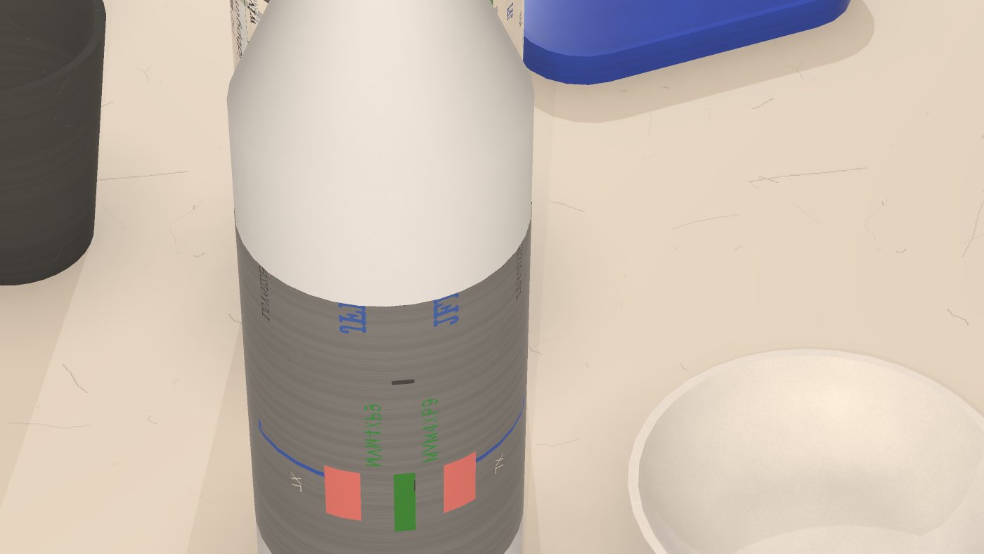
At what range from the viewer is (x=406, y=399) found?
0.697 m

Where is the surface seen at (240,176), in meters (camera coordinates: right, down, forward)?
(-0.062, -0.025, 0.675)

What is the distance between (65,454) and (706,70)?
0.285m

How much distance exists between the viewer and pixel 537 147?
0.956 m

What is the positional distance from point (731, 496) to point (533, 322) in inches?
3.92

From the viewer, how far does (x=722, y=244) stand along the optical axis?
36.19 inches

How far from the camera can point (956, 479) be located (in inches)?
32.41

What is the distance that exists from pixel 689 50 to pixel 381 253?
0.349m

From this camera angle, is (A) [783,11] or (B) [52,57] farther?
(A) [783,11]

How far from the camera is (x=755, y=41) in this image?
1000 mm

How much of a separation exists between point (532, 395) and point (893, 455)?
115 millimetres

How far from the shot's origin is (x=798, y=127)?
96.5 centimetres

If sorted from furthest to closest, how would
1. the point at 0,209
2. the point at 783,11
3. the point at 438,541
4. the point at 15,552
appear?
1. the point at 783,11
2. the point at 0,209
3. the point at 15,552
4. the point at 438,541

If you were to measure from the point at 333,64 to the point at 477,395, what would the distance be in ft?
0.358

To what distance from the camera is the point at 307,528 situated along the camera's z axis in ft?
2.421

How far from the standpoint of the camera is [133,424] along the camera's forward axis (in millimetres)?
854

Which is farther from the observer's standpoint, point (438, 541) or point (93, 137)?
point (93, 137)

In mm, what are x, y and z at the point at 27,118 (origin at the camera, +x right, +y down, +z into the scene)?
(-143, -49, 845)

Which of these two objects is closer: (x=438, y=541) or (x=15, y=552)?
(x=438, y=541)

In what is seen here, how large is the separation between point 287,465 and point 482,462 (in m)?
0.052

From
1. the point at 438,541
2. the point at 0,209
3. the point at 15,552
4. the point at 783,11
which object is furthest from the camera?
the point at 783,11

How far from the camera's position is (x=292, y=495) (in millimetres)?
734

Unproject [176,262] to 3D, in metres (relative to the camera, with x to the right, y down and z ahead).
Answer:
(-0.104, -0.005, 0.910)
